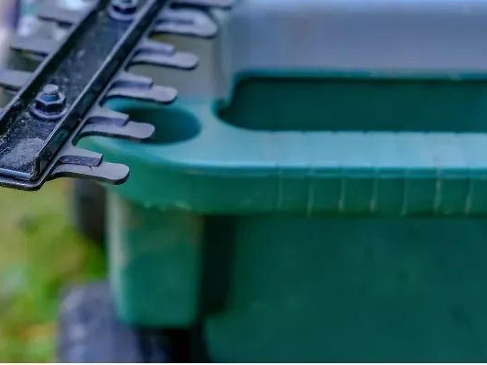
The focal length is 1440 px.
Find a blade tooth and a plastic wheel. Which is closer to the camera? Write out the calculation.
Blade tooth: pixel (91, 172), depth ≈ 52.0 cm
Plastic wheel: pixel (102, 331), depth ≈ 71.7 cm
Depths: 52.0 < 71.7
Closer to the camera: blade tooth
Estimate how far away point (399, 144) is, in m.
0.581
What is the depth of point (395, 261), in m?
0.664
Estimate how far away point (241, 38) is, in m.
0.611
